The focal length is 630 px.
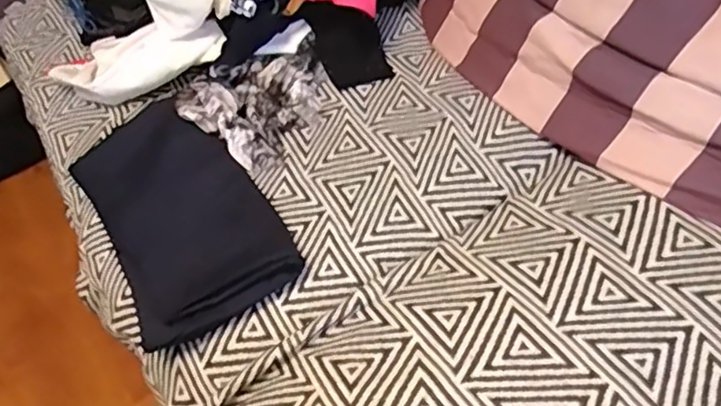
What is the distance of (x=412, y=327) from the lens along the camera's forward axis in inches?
26.60

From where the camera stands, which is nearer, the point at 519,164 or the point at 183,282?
the point at 183,282

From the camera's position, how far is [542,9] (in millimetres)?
816

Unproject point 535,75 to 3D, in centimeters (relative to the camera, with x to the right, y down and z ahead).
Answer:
(23.1, -16.7, 82.5)

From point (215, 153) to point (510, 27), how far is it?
43.3cm

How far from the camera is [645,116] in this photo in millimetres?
729

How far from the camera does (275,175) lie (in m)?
0.862

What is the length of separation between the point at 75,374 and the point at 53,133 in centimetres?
43.4

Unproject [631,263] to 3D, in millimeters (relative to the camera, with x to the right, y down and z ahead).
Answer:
(290, 64, 669)

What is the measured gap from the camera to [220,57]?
98.7 cm

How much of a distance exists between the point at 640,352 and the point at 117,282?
1.958 ft

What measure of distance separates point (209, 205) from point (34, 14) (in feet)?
2.287

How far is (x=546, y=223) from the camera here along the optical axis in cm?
73.3

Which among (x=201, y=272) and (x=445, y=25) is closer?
(x=201, y=272)

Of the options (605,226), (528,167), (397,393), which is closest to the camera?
(397,393)

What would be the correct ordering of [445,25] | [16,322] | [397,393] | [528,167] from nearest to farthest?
[397,393], [528,167], [445,25], [16,322]

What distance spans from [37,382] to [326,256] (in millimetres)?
707

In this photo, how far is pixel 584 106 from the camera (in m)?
0.780

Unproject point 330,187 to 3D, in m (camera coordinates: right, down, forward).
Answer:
(-0.039, -0.020, 0.830)

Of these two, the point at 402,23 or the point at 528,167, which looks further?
the point at 402,23

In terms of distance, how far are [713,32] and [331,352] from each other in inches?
21.48

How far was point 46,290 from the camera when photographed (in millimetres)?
1319

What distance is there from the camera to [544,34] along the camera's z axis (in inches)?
31.93
